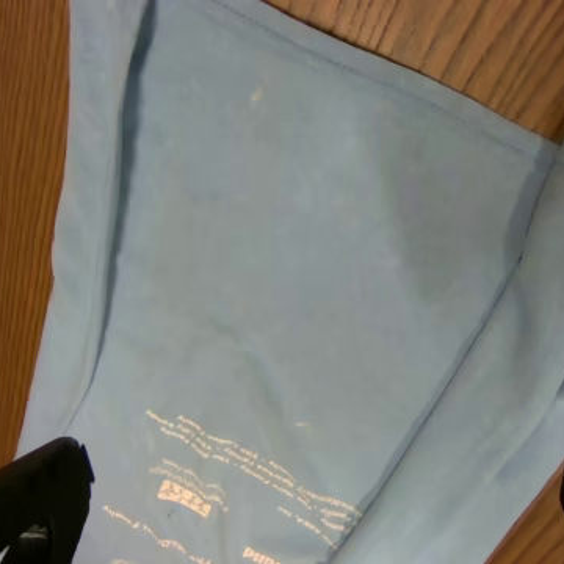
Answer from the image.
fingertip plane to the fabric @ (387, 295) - 15.6 centimetres
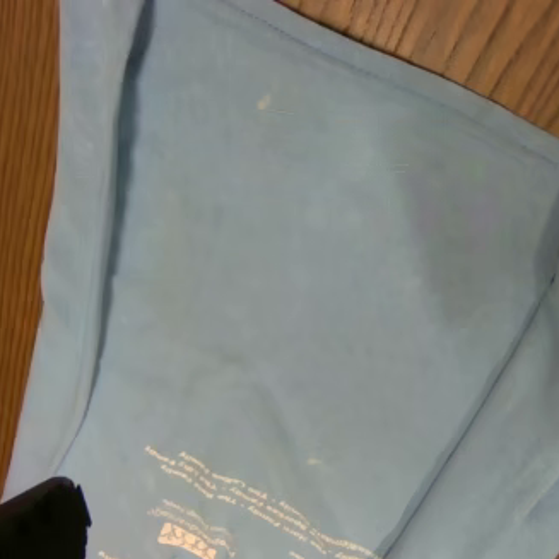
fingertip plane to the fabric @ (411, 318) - 15.6 centimetres
